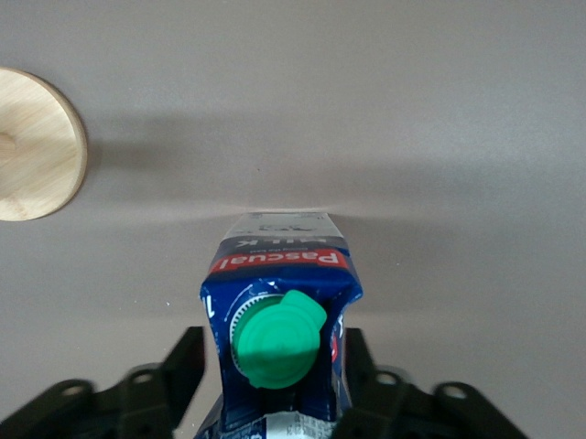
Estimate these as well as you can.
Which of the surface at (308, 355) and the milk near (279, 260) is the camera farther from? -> milk near (279, 260)
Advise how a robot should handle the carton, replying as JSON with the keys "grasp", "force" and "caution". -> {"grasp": "close the two fingers on opposite sides of the carton body", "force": "gentle but firm", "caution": "keep it upright and avoid squeezing hard, since it may contain liquid"}
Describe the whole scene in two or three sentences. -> A blue carton with a red Pascual label and a green screw cap sits between two black gripper fingers, seen from above. A round, pale wooden object is partly visible at the left edge. The background is a plain grey surface with soft shadows.
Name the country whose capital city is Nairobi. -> Nairobi is the capital of Kenya.
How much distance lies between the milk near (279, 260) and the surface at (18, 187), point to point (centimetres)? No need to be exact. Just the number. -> 27
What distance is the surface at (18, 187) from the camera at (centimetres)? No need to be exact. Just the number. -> 29
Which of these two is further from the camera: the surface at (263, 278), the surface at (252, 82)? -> surface at (252, 82)
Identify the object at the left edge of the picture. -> It is a round, flat-looking piece of pale wood, only partly in view.
